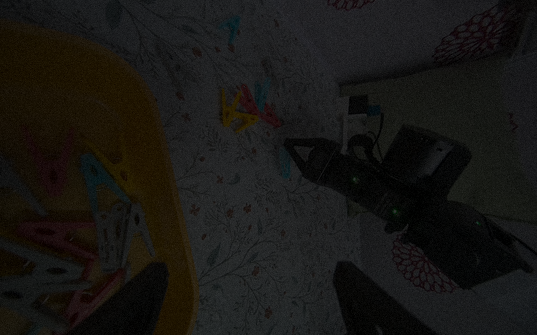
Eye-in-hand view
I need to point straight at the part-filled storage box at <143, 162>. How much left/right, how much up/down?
110 millimeters left, then 8 millimeters up

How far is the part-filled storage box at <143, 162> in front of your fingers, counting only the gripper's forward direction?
105 millimeters

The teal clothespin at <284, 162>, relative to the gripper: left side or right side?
Right

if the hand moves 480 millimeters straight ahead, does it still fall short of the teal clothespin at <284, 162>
No

